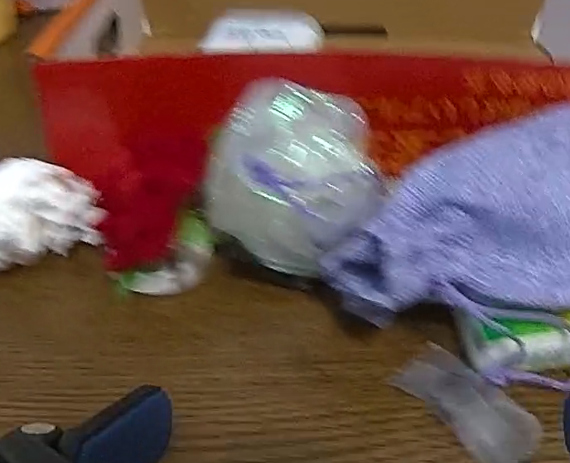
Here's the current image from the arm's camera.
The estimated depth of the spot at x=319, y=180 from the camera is 21 centimeters.
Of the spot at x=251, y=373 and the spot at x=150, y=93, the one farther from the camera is the spot at x=150, y=93.
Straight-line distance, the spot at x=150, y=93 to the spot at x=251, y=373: 12 centimeters.
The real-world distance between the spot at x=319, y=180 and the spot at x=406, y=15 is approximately 30 centimeters.
